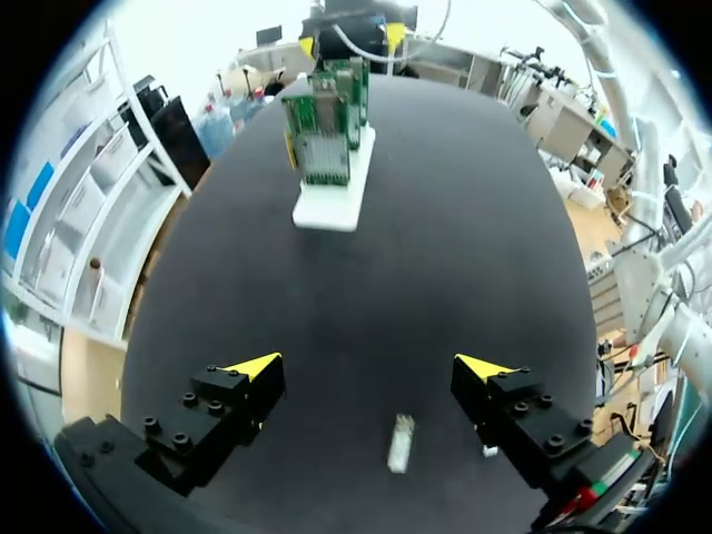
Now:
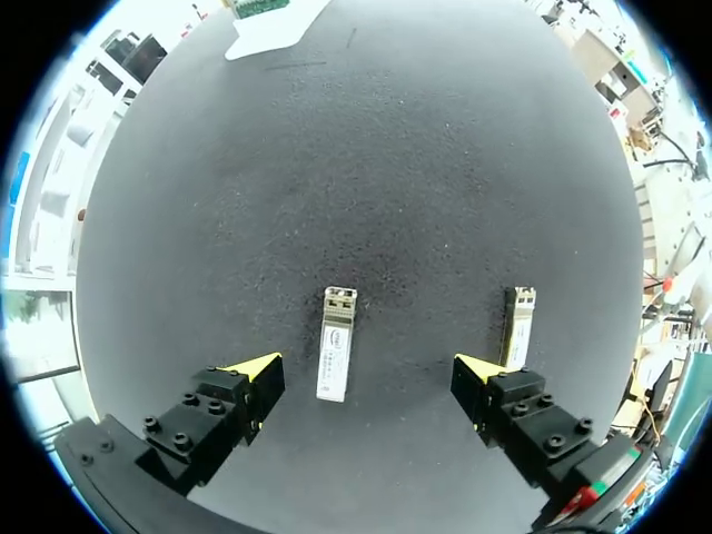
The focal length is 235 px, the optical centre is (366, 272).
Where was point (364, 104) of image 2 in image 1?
[412, 309]
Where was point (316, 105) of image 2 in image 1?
[383, 307]
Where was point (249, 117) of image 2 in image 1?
[335, 307]
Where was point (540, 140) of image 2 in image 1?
[515, 312]
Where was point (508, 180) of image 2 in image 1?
[491, 351]
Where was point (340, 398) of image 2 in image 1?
[405, 471]
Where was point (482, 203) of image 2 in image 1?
hidden
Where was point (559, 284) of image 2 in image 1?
hidden
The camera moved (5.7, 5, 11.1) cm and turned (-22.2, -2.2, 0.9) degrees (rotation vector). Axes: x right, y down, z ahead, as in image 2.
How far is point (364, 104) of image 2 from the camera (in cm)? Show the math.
Same point in image 1: (412, 309)
Lens distortion: too large to triangulate
Depth ≈ 11.7 cm
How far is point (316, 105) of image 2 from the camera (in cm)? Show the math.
Same point in image 1: (383, 307)
Lens distortion: too large to triangulate
Depth ≈ 11.8 cm
